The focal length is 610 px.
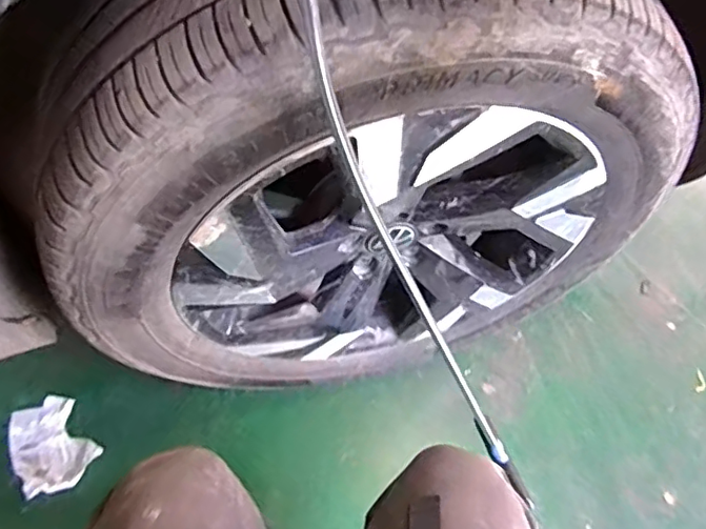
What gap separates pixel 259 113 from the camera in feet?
1.48

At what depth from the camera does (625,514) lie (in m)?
0.92

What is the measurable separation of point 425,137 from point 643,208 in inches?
14.01

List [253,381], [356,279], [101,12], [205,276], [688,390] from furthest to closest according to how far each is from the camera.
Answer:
[688,390] > [253,381] > [356,279] > [205,276] > [101,12]

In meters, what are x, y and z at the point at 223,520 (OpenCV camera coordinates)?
(-0.126, 0.253, 0.613)

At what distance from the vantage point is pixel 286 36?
1.373 ft

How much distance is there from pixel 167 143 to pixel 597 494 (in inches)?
33.39

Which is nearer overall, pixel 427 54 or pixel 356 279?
pixel 427 54

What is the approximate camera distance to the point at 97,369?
106.6 centimetres

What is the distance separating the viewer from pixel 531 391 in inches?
40.01

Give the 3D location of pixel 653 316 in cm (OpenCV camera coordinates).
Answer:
(54.8, 9.4, 106.7)

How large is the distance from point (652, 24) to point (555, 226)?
0.28 metres

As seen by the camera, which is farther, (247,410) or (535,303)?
(247,410)

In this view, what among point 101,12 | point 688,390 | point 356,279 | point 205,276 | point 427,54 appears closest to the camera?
point 427,54

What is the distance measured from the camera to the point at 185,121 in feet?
1.48

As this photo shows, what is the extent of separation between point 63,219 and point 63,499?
0.61 metres

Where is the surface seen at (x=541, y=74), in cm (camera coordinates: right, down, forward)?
(15.4, -15.5, 48.1)

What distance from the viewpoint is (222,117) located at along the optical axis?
0.45 meters

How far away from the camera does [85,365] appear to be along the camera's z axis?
3.523 feet

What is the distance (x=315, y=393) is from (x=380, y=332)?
176 mm

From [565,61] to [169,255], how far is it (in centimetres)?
39.4

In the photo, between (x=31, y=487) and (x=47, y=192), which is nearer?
(x=47, y=192)

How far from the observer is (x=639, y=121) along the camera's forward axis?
1.857 ft
